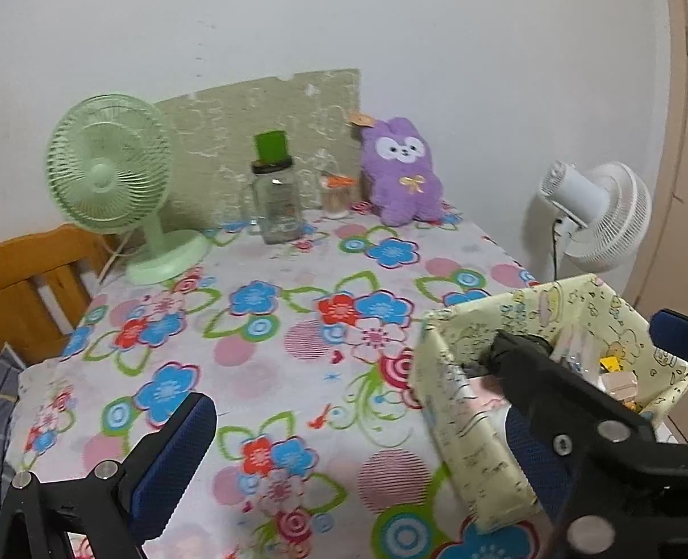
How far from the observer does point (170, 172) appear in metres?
0.445

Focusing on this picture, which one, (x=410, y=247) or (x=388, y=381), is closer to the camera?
(x=388, y=381)

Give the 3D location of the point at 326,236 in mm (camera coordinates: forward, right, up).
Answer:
(596, -29, 73)

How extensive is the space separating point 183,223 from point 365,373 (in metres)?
0.534

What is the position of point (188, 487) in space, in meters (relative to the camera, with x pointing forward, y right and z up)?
(0.239, -0.135, -0.175)

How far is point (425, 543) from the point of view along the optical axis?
192 mm

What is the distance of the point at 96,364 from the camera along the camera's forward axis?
371mm

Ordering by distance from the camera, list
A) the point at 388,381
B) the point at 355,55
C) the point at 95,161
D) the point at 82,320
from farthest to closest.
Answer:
the point at 355,55 → the point at 82,320 → the point at 95,161 → the point at 388,381

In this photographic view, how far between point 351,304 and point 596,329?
284 mm

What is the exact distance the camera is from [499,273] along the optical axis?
1.520 feet

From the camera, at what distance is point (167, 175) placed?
445 mm

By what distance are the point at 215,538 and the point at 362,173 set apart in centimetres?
66.5

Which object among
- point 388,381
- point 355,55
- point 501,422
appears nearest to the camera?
point 501,422

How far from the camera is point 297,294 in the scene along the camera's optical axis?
46.2 centimetres

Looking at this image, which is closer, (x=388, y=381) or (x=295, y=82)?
(x=388, y=381)

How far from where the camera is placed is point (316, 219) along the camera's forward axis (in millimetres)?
662

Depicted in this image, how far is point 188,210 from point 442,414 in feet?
2.067

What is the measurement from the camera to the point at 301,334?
0.394 m

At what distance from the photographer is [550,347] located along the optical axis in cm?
27.7

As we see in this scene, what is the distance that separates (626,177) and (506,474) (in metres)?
0.771

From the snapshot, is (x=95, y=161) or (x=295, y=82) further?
(x=295, y=82)

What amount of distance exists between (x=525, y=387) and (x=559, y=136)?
0.911m

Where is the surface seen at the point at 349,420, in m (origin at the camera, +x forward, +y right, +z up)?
(0.294, 0.004, -0.125)
